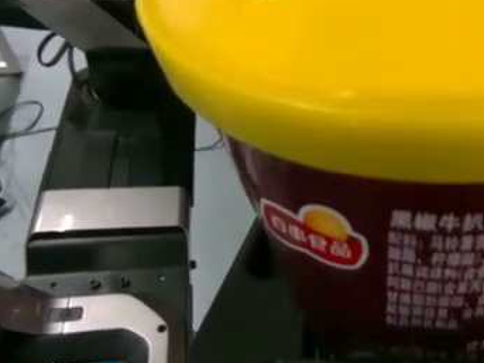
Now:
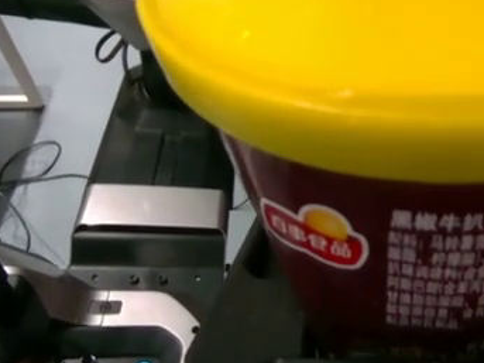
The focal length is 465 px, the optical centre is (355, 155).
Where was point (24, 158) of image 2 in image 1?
[9, 117]
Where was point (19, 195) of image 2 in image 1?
[6, 148]
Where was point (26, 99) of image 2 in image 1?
[5, 65]
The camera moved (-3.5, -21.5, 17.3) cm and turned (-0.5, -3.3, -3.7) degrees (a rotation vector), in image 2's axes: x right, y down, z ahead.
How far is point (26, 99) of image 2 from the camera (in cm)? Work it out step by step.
Same point in image 1: (5, 65)
Lens distortion: small
Without the rotation = (5, 65) rotated by (0.5, 3.3, 3.7) degrees = (51, 44)
Disparity in y = 44 - 99 = -55 px
Pixels from centre = 44 - 155 = -111 px
Depth = (focal length * move down - pixels from centre * move ahead) / disparity = (465 * (-21.5) - (-111) * 17.3) / (-55) = (-9997.5 - (-1920.3)) / (-55) = -8077.2 / (-55) = 146.9 cm
